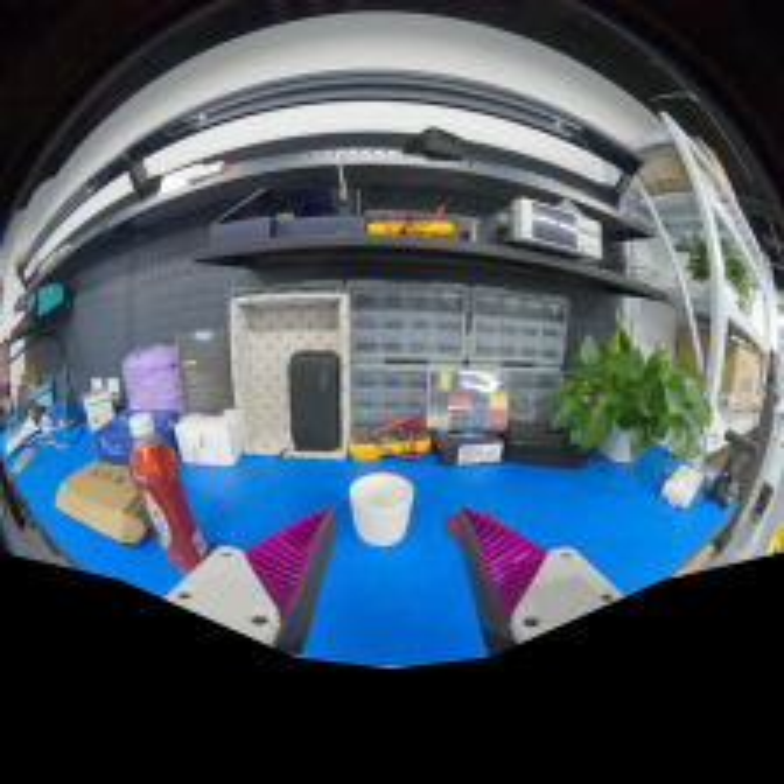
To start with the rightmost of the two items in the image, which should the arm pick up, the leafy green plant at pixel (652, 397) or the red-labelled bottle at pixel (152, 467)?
the leafy green plant
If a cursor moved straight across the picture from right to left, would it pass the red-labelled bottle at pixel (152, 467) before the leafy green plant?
no
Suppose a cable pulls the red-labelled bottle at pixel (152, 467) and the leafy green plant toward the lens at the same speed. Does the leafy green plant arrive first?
no
